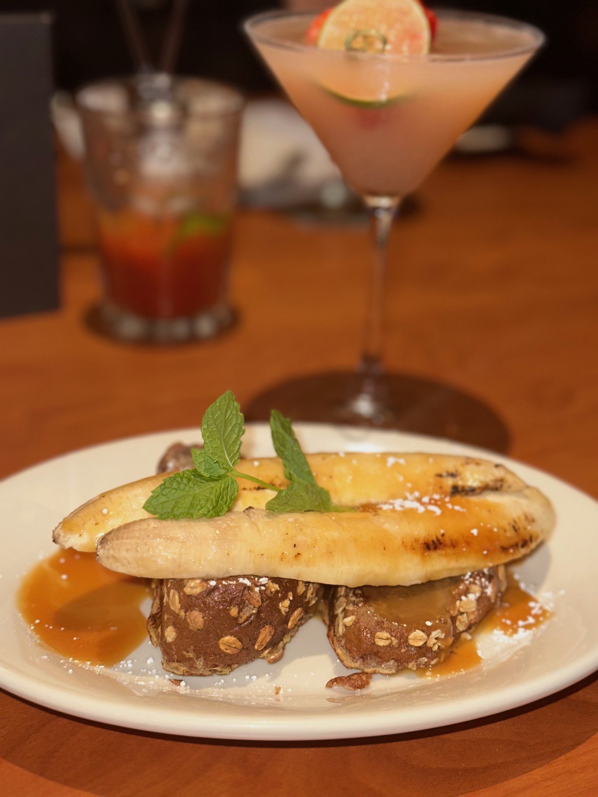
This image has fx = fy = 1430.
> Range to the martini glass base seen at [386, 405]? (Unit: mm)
~606 millimetres
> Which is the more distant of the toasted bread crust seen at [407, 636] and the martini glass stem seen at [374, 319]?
the martini glass stem
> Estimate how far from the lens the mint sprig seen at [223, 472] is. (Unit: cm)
~42 centimetres
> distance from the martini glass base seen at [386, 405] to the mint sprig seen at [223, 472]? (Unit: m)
~0.19 metres
